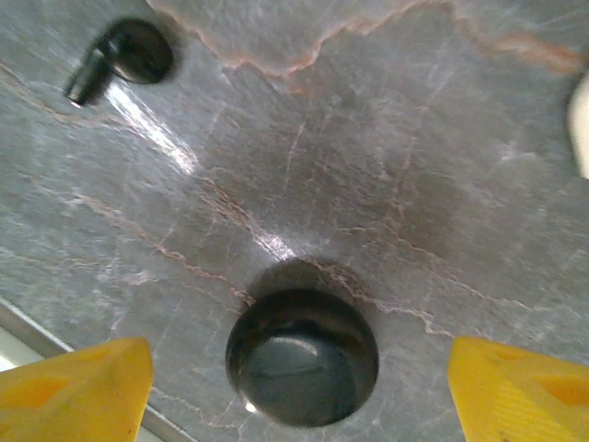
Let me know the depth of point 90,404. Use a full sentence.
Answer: From the viewpoint of this photo, point 90,404 is 6.8 cm away.
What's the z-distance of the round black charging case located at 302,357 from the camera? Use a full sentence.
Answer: Measured from the camera, the round black charging case located at 302,357 is 10.6 cm away.
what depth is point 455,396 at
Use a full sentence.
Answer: In camera coordinates, point 455,396 has a depth of 9.0 cm.
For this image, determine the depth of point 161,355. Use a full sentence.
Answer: The picture puts point 161,355 at a depth of 13.4 cm.
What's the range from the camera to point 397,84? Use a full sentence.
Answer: Looking through the camera, point 397,84 is about 9.6 cm away.
